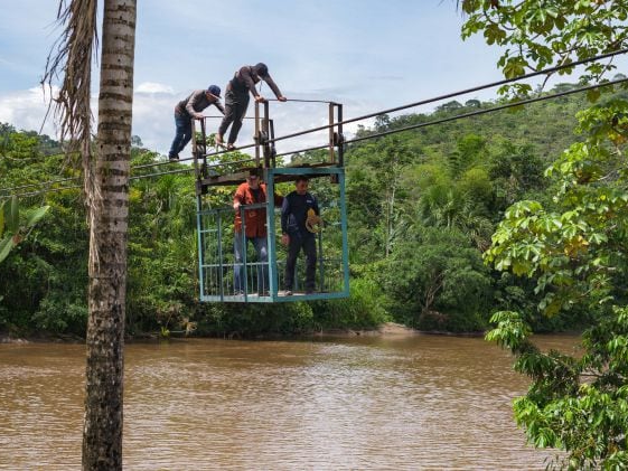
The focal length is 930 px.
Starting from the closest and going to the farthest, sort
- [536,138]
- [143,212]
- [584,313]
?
1. [143,212]
2. [584,313]
3. [536,138]

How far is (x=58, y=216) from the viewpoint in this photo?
90.3 feet

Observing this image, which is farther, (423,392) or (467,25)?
(423,392)

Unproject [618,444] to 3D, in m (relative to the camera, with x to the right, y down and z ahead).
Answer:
(2.59, 1.78, 7.91)

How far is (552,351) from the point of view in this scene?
8917 millimetres

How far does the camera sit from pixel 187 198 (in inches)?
1226

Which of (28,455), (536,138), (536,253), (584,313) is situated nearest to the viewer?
(536,253)

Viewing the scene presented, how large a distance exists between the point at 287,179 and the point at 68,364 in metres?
16.4

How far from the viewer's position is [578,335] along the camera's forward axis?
37058 mm

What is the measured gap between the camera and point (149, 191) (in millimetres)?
30680

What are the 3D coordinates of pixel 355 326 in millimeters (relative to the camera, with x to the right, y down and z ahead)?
(1545, 3382, 34796)

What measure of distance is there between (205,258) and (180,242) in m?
20.6

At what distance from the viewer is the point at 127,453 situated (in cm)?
1462

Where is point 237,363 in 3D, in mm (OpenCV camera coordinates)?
(-2106, 3531, 25857)

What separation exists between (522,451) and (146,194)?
17925 millimetres

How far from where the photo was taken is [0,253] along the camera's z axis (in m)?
3.53

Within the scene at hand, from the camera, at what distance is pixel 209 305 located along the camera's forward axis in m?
31.4

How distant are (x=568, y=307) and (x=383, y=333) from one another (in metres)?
26.8

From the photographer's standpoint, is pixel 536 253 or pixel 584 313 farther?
pixel 584 313

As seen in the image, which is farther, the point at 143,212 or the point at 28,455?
the point at 143,212

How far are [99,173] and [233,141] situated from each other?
3.62 m

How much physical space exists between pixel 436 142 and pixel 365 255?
22.6m

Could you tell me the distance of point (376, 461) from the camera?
566 inches
